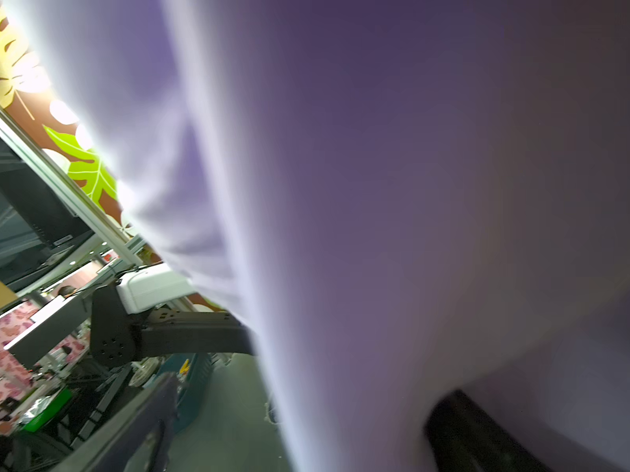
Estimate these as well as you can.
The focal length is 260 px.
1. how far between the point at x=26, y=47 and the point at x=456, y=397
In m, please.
About 0.903 meters
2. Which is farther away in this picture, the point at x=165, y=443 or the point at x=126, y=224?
The point at x=126, y=224
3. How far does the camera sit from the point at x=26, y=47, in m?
About 0.526 meters
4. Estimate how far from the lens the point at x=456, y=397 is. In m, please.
About 0.082 meters
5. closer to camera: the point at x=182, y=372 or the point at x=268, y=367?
The point at x=268, y=367
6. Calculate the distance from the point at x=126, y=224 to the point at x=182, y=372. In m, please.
About 0.446 meters
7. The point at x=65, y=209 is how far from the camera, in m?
About 0.713 meters
